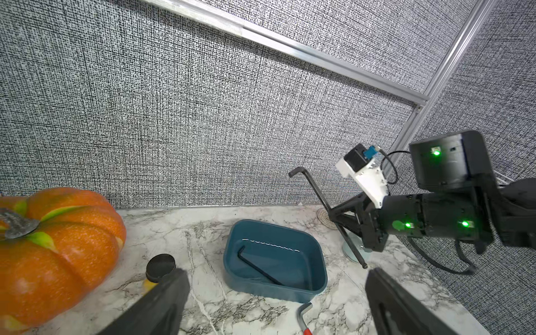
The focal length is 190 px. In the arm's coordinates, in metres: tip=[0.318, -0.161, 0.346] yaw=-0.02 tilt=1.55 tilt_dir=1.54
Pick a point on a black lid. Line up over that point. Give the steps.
Black lid: pixel (160, 265)
Where the gripper would land: below the picture
Offset right in the picture ≈ -0.129 m
Offset up in the picture ≈ 0.145 m
Picture right, in the arm's axes = (cos(yaw), sin(yaw)) = (cos(-0.02), sin(-0.02)) = (1.000, -0.020)
Picture up, in the arm's axes = (-sin(yaw), cos(yaw)) = (0.020, 1.000)
Move = offset right × picture right + offset up × picture up = -0.129 × (1.000, -0.020) + 0.145 × (0.020, 1.000) = (-0.126, 0.148) m
Target = tip + move = (0.318, -0.161) + (-0.126, 0.148) = (0.192, -0.013) m
Distance to move = √((-0.126)² + 0.148²) = 0.194 m
Lined up before moving (within 0.02 m)? 0.194 ≥ 0.02, so no
